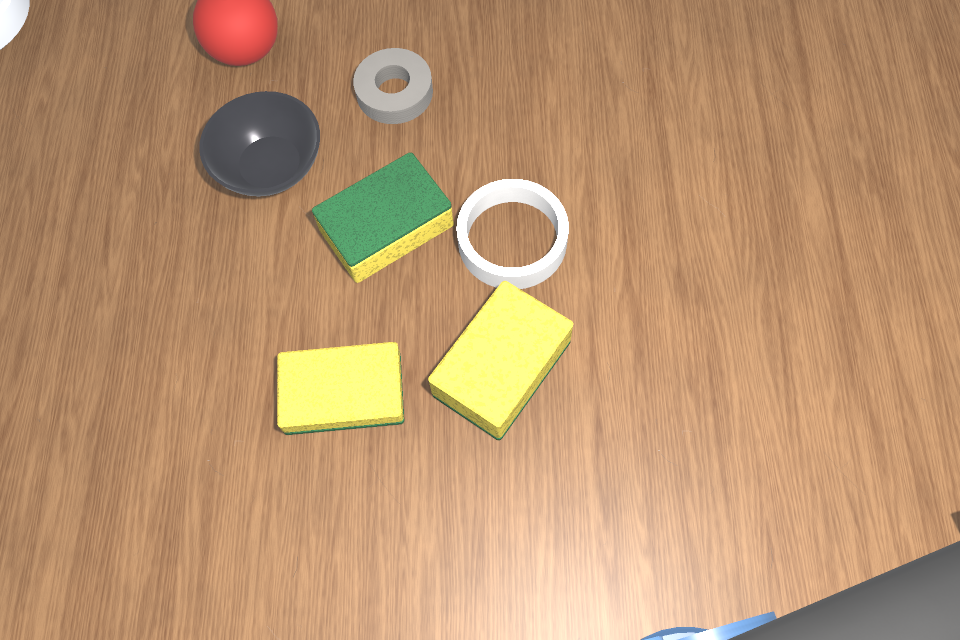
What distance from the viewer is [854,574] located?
64.2 centimetres

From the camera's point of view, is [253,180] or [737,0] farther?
[737,0]

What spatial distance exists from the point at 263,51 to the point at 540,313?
0.365 metres

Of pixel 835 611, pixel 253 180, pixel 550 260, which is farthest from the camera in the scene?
pixel 253 180

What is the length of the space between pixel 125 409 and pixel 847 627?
1.833 feet

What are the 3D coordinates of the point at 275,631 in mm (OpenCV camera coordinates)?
(-146, 223, 638)

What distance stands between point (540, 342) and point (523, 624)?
20.5cm

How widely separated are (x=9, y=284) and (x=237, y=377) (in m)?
0.222

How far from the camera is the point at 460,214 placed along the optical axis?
2.436ft

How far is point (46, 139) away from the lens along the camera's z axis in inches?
32.09

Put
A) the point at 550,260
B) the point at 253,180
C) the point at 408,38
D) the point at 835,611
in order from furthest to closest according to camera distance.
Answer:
the point at 408,38
the point at 253,180
the point at 550,260
the point at 835,611

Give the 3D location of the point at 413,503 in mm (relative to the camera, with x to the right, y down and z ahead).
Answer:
(-50, 138, 672)

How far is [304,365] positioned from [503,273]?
17.3cm

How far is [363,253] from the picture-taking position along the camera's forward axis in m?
0.717

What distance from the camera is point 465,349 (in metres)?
0.678

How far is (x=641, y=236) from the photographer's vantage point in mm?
756

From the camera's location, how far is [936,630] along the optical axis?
1.164ft

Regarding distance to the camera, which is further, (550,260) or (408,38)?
(408,38)

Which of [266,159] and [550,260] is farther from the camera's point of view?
[266,159]

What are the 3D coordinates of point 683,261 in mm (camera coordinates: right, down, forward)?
(170, -49, 746)

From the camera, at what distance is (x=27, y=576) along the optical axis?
25.94 inches

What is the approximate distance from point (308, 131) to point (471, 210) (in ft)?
0.547

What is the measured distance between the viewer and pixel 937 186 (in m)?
0.767
